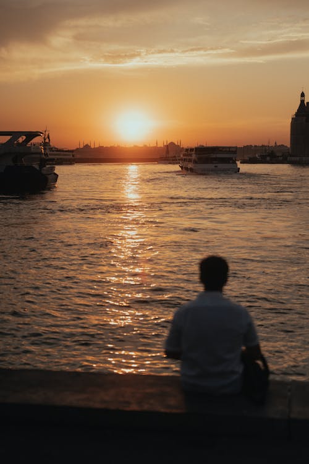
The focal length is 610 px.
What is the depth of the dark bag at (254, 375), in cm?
448.8
